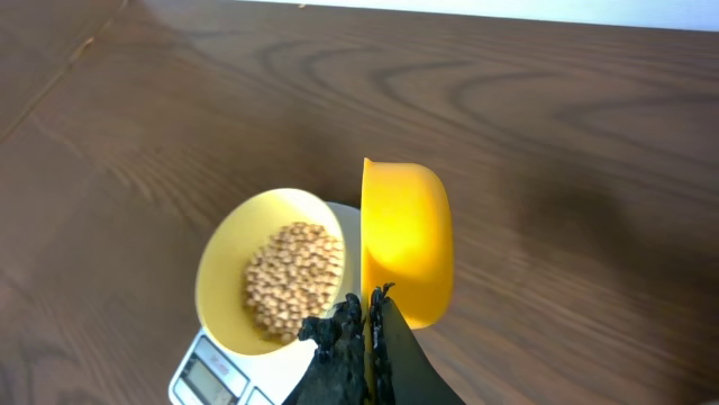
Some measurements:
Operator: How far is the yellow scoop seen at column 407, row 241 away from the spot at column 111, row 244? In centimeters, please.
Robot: I get 46.5 cm.
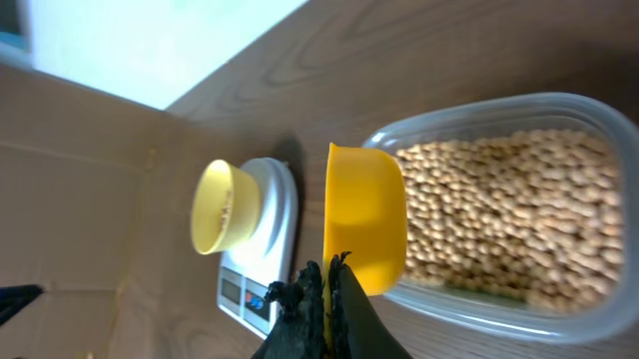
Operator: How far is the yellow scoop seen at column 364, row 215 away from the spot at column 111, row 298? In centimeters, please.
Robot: I get 115.2 cm.
